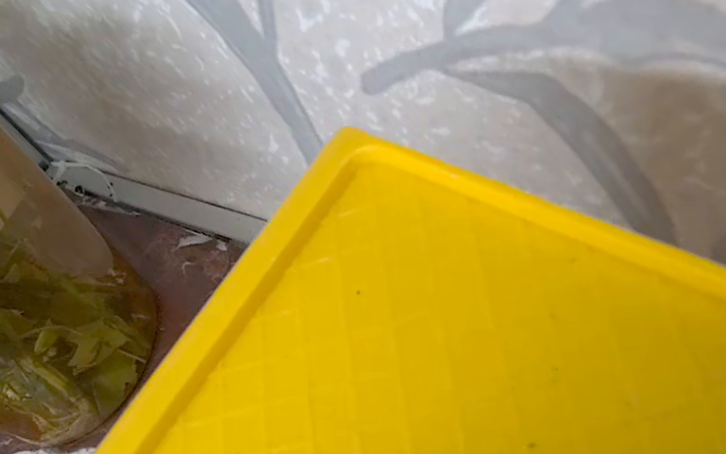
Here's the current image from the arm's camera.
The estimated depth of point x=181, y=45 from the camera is 38.7 cm.
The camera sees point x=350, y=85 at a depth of 33.9 cm.
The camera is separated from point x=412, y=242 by 15.1 cm.
